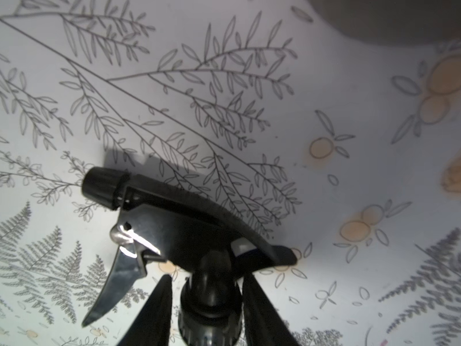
What's the horizontal offset of the black nozzle near [180, 233] from the tool tip in this view?
1.1 cm to the left
up or down, tool frame, gripper line to the black nozzle near [180, 233], how far
A) 3.1 cm down
B) 3.1 cm up
B) 3.1 cm up
